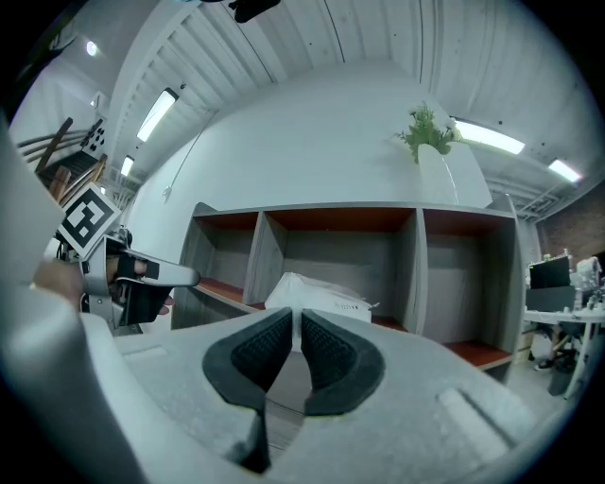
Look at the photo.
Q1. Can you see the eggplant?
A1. no

Q2. Point to the pack.
A2. (316, 294)

Q3. is the spot at (274, 327) behind the spot at (346, 273) depth-wise
A3. no

Q4. Determine the distance from the spot at (291, 187) to the spot at (226, 233).
A4. around 298 millimetres

